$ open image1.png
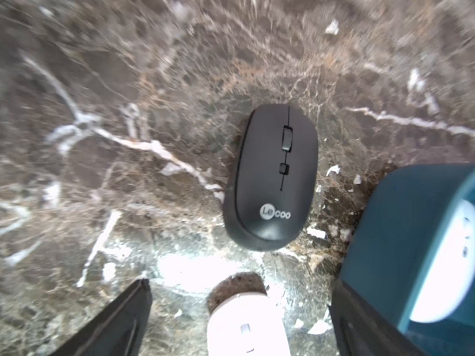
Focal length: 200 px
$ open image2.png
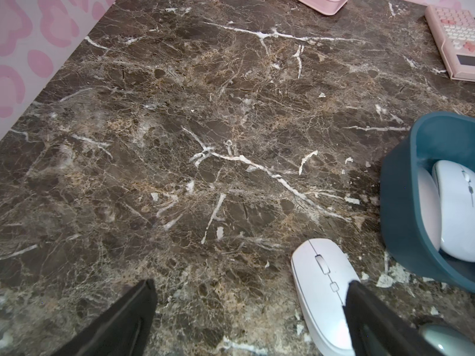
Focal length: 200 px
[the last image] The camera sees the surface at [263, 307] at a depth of 7 inches.
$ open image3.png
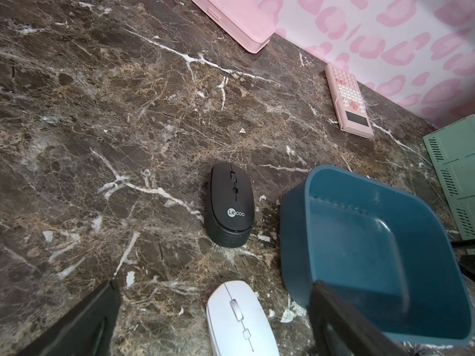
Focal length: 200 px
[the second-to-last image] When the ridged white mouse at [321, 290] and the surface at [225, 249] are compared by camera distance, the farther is the surface at [225, 249].
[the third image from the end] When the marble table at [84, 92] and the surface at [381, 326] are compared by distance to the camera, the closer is the surface at [381, 326].
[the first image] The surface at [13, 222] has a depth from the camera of 5 inches.
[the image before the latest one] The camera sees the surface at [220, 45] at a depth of 12 inches.
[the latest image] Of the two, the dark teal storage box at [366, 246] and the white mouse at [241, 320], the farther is the dark teal storage box.
